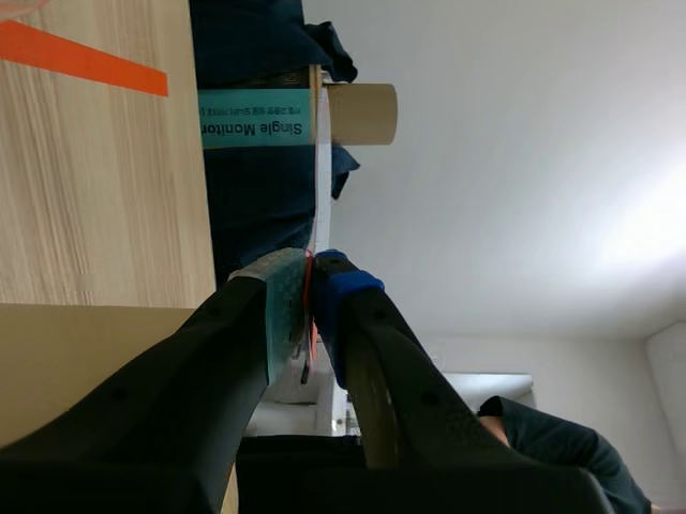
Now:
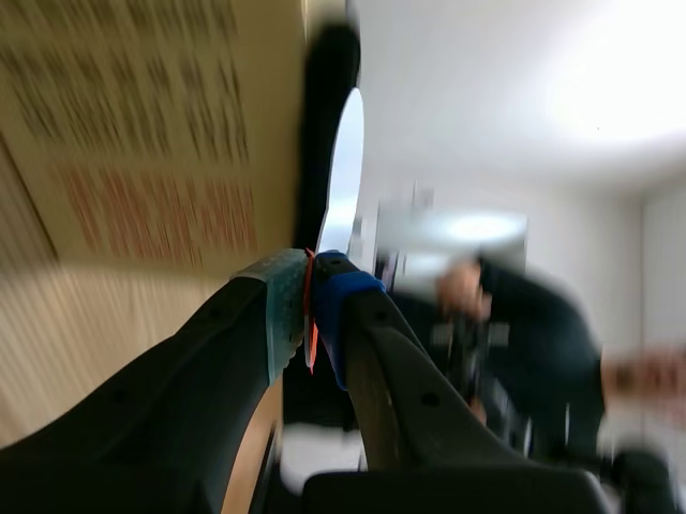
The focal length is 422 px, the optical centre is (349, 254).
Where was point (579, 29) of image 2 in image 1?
[531, 211]
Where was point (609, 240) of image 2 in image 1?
[621, 385]
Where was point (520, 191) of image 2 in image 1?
[517, 343]
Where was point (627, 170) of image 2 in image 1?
[617, 314]
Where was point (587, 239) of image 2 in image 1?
[598, 387]
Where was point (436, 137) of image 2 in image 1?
[424, 304]
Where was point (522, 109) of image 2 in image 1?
[499, 275]
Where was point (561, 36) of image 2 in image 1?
[516, 218]
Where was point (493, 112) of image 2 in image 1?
[473, 280]
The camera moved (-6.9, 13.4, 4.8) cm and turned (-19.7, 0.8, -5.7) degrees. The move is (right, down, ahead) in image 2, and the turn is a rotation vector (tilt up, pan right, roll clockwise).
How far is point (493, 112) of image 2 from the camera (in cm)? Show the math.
Match in image 1: (473, 280)
Lens distortion: small
Corrected for the turn = (473, 280) rotated by (19.7, -0.8, 5.7) degrees = (475, 145)
Parallax in y = 145 - 112 = 33 px
Pixels from centre = 145 - 254 = -109 px
Depth = (focal length · move down - pixels from centre · move ahead) / parallax = (422 · 13.4 - (-109) · 4.8) / 33 = (5654.8 - (-523.2)) / 33 = 6178 / 33 = 187.2 cm
